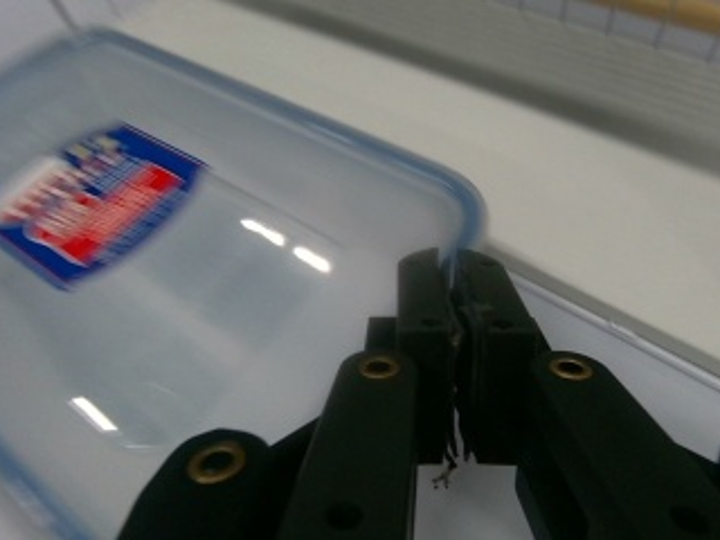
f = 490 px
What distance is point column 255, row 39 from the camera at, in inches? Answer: Somewhere near 11 inches.
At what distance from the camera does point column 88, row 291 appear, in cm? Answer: Estimated at 21 centimeters.
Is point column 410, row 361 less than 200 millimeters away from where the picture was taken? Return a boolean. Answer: True
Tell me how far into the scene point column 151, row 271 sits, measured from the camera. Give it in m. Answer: Close to 0.21 meters.
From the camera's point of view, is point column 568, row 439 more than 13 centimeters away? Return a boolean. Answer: False
